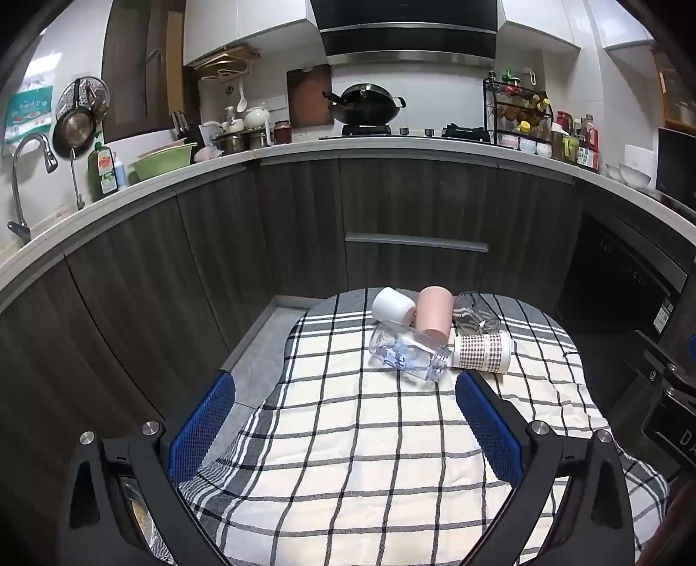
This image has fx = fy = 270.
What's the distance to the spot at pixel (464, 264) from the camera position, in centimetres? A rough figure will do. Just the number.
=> 101
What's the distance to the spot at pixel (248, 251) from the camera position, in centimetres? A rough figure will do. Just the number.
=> 106
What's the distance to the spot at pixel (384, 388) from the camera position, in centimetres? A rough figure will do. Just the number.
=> 39
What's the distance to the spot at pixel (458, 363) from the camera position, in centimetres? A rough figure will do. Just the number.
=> 39
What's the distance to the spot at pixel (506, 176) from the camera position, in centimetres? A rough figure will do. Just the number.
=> 77
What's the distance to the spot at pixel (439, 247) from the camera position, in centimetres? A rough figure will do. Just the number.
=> 101
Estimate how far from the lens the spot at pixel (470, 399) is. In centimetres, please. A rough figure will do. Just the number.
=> 9
